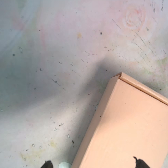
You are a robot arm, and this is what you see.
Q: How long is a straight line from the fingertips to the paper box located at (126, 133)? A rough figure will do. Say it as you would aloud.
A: Six centimetres
